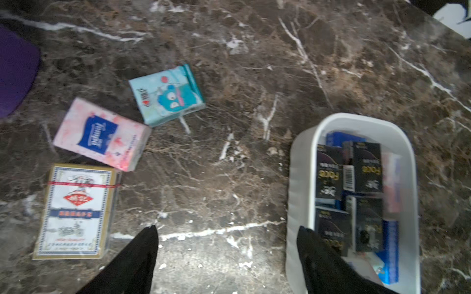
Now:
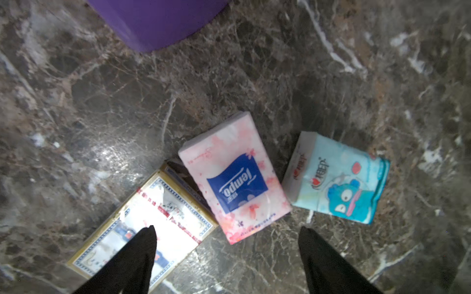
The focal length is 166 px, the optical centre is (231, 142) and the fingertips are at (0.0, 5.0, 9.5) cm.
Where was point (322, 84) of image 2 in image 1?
[129, 56]
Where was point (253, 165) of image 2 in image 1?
[98, 118]
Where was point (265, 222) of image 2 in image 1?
[133, 143]
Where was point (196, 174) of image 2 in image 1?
[70, 146]
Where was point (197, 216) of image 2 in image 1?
[95, 172]
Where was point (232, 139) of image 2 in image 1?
[75, 114]
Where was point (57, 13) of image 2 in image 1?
out of view
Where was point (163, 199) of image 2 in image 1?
[67, 177]
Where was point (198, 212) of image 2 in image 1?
[93, 169]
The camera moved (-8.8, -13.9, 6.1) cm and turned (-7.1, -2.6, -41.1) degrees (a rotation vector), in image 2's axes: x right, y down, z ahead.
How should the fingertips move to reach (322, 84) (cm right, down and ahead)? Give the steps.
Same point in image 1: (129, 56)
Lens distortion: small
Corrected for the turn = (129, 56) rotated by (7.1, 2.6, 41.1) degrees = (224, -18)
Parallax in y = -18 - 84 = -102 px
Pixels from centre = -18 - 142 = -160 px
Depth = (focal length × move down - pixels from centre × move ahead) / parallax = (166 × (-13.9) - (-160) × 6.1) / (-102) = (-2307.4 - (-976)) / (-102) = -1331.4 / (-102) = 13.1 cm
Right of the camera ≈ 7.3 cm
Down from the camera ≈ -4.3 cm
Offset = (right, down, depth) - fingertips = (7.3, -4.3, 13.1) - (0.0, 5.0, 9.5) = (7.3, -9.3, 3.6) cm
Between the fingers? no
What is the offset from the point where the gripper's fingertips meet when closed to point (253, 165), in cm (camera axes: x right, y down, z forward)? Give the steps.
Same point in image 1: (98, 118)
Lens distortion: small
Corrected for the turn = (98, 118) rotated by (7.1, 2.6, 41.1) degrees = (158, 17)
Parallax in y = 17 - 165 = -148 px
Pixels from centre = 17 - 142 = -125 px
Depth = (focal length × move down - pixels from centre × move ahead) / parallax = (166 × (-13.9) - (-125) × 6.1) / (-148) = (-2307.4 - (-762.5)) / (-148) = -1544.9 / (-148) = 10.4 cm
Right of the camera ≈ 1.4 cm
Down from the camera ≈ 1.3 cm
Offset = (right, down, depth) - fingertips = (1.4, 1.3, 10.4) - (0.0, 5.0, 9.5) = (1.4, -3.7, 0.9) cm
Between the fingers? no
